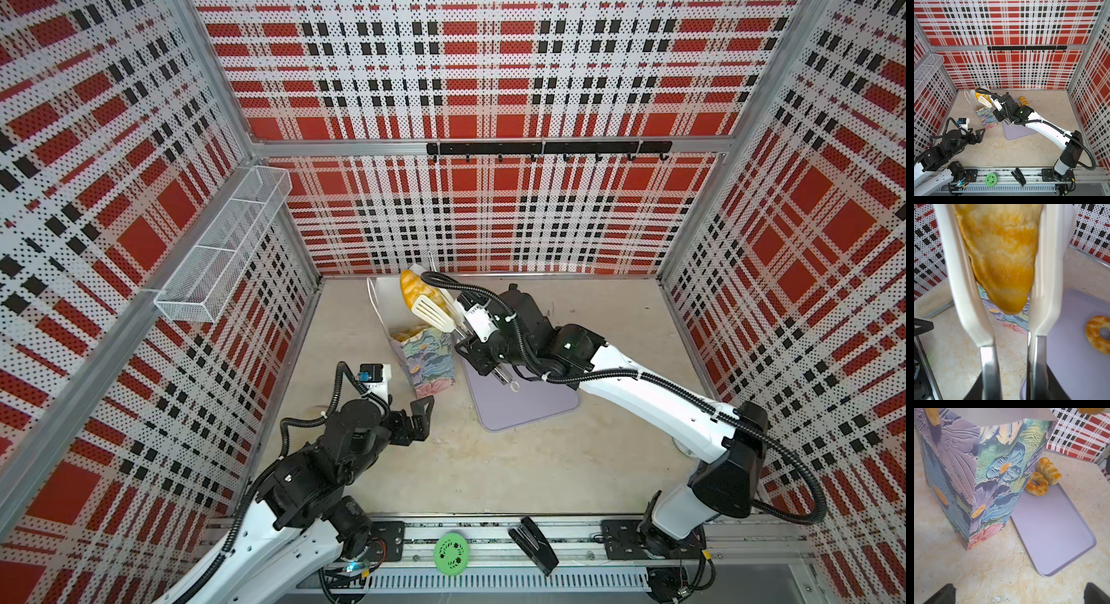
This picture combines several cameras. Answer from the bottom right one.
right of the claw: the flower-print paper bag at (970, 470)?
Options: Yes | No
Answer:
No
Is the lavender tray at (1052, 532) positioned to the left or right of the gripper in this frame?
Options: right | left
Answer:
right
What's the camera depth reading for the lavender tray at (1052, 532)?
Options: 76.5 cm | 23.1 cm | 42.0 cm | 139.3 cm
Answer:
42.0 cm
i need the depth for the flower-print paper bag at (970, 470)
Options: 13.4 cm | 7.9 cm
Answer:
13.4 cm
